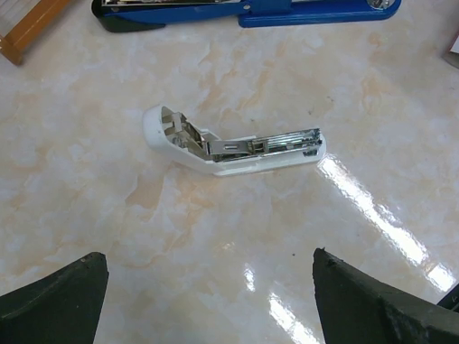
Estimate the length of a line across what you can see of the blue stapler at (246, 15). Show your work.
True size ≈ 28.0 cm
Edge pixels: (95, 15), (392, 15)
Size in pixels = 392 - 95 = 297 px
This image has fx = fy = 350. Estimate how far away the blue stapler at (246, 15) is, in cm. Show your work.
Distance from the camera = focal length * true size / size in pixels = 350 * 28.0 / 297 = 33.0 cm
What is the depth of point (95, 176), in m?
0.332
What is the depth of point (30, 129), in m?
0.342
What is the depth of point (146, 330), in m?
0.310
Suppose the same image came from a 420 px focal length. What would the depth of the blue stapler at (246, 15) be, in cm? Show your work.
Distance from the camera = focal length * true size / size in pixels = 420 * 28.0 / 297 = 39.6 cm
